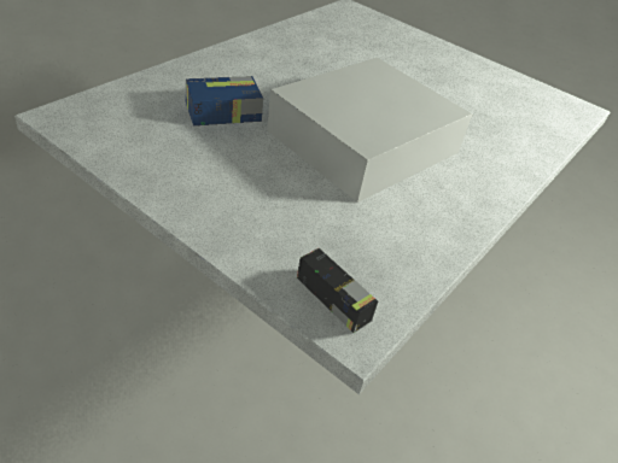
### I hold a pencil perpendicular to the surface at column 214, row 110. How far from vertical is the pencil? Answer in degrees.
90°

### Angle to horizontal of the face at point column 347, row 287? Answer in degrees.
0°

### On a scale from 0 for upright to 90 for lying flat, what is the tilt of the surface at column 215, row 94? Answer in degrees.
88°

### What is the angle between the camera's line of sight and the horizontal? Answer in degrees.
43°

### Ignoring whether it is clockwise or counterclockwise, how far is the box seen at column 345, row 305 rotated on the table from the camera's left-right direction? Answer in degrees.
49°

